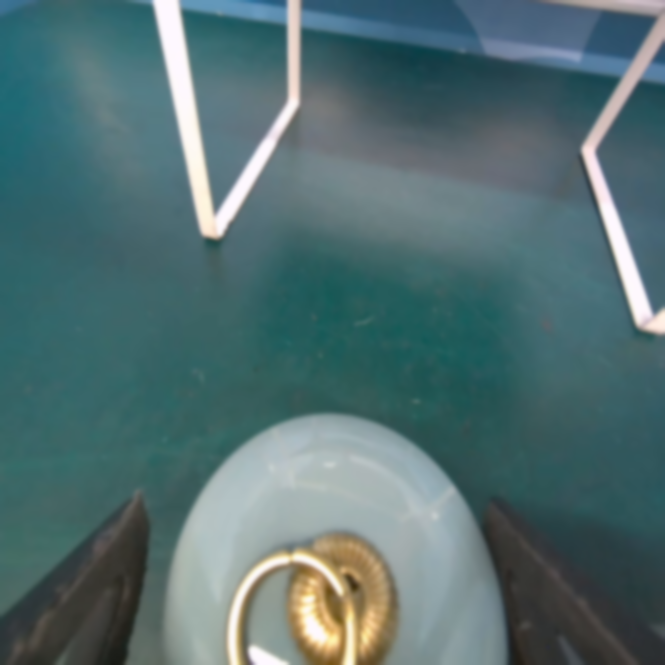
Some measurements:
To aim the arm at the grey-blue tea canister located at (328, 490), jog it 0cm right and 2cm up.
